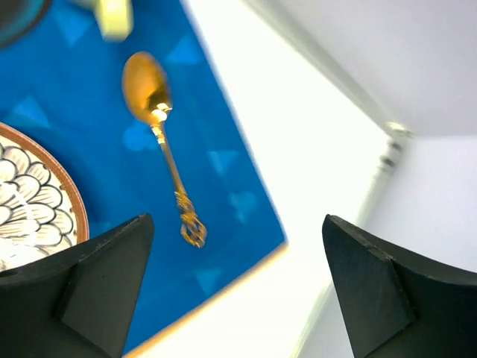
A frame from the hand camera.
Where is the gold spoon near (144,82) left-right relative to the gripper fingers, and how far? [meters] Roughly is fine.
0.09 m to the left, roughly.

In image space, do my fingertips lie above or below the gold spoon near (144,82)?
The fingertips appear below the gold spoon near (144,82) in the 2D image.

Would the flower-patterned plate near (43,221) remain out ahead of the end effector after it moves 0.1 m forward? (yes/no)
No

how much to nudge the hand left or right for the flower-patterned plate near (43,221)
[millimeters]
Something like 172 mm to the left.

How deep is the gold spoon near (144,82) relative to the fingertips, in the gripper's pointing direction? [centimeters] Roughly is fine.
About 17 cm.

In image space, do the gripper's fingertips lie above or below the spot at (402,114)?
The gripper's fingertips appear below the spot at (402,114) in the frame.

